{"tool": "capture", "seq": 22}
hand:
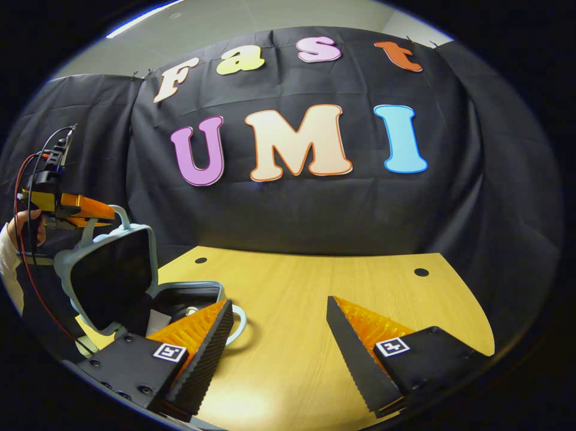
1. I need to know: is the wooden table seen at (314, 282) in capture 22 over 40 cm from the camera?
yes
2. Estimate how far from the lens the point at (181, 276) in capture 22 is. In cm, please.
about 64 cm
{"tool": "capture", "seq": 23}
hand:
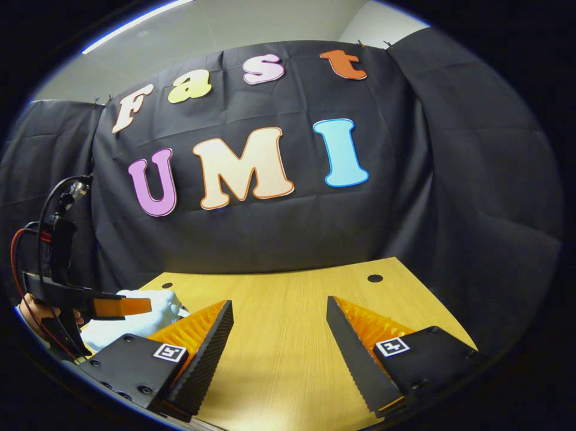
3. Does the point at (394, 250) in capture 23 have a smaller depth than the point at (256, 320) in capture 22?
no
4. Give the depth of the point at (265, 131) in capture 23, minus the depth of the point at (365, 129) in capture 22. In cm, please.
10 cm
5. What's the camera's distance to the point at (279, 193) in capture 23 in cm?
about 73 cm
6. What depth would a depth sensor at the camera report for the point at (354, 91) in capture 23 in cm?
about 67 cm
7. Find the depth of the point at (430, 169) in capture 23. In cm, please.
about 68 cm
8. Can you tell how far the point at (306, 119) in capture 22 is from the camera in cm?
about 65 cm
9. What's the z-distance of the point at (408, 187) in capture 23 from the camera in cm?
about 70 cm
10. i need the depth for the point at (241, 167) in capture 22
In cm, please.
about 74 cm
